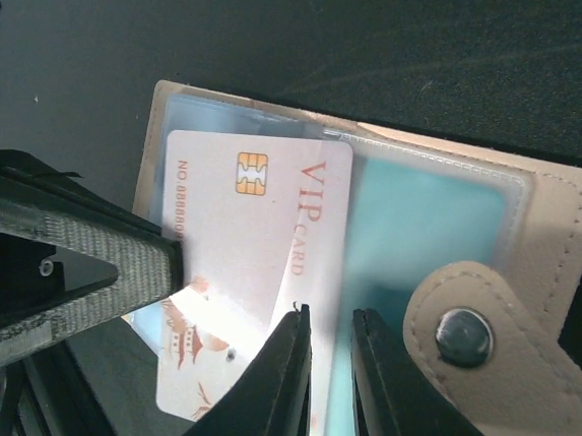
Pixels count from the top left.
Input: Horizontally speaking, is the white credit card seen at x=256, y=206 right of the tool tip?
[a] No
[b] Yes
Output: [a]
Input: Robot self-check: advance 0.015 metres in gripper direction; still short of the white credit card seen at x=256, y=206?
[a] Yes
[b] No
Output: [a]
